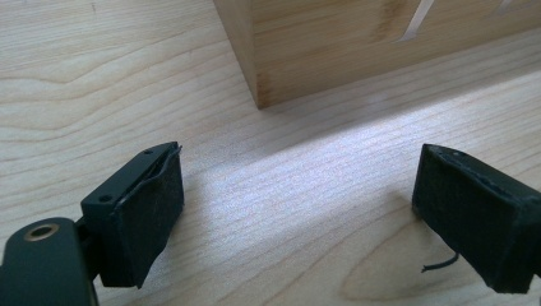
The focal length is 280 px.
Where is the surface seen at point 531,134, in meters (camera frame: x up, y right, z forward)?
(0.008, 0.107, 0.112)

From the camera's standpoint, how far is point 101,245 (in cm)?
6.0

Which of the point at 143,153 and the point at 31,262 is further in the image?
the point at 143,153

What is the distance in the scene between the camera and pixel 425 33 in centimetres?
11.2

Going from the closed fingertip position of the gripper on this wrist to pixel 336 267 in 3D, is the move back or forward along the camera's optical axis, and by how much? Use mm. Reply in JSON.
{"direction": "back", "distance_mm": 23}

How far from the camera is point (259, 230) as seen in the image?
0.095m

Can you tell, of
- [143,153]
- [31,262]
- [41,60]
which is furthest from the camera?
[41,60]

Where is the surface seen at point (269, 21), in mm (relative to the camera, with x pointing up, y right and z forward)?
(39, 0, 82)

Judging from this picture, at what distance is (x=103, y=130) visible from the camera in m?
0.113

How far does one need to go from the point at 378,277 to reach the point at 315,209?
0.029 m

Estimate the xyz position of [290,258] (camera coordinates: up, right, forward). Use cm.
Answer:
(-3.5, 0.6, 9.1)

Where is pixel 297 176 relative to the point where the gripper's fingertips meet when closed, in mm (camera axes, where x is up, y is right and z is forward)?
(-1, 1, -9)

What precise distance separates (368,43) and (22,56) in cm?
15.7

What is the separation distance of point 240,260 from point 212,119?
0.187ft

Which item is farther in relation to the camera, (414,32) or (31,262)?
(414,32)

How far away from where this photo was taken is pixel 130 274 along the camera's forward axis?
0.206 ft

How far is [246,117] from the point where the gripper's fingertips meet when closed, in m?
0.030

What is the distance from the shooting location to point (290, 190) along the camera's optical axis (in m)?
0.102

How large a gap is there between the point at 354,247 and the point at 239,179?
47mm

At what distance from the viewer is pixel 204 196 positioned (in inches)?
3.96

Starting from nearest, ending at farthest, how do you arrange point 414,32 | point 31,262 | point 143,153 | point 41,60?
point 31,262, point 143,153, point 414,32, point 41,60

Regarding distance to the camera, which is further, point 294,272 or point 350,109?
point 350,109

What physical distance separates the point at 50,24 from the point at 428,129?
18.8 centimetres

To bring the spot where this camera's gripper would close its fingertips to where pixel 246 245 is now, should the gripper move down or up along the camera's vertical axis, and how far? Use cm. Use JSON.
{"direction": "down", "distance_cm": 2.4}

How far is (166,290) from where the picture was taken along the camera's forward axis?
3.43 inches

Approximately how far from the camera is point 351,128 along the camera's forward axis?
113mm
